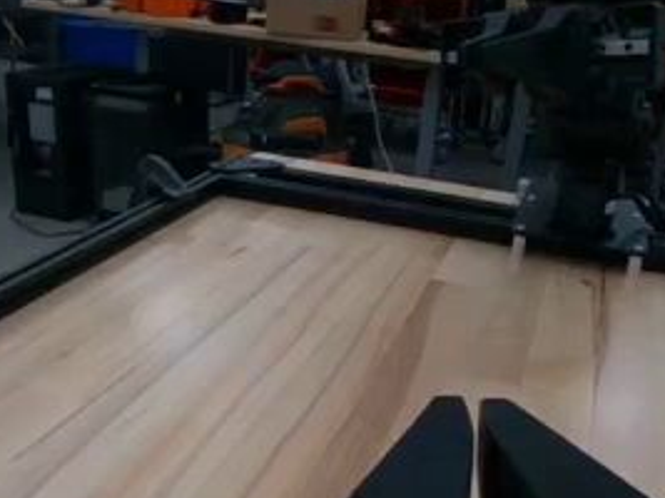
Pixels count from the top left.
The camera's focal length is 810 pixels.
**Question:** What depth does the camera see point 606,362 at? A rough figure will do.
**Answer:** about 56 cm

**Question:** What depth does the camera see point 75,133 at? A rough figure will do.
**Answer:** about 322 cm

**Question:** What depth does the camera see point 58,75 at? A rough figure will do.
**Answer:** about 319 cm

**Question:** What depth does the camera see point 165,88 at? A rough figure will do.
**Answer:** about 322 cm

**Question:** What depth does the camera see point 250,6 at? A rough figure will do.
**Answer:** about 343 cm

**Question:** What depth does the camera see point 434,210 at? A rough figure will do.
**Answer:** about 82 cm

